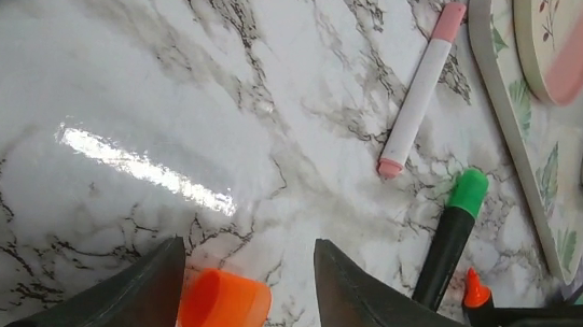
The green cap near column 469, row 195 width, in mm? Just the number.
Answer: 22
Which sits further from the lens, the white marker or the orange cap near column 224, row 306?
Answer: white marker
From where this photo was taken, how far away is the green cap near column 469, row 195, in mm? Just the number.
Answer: 291
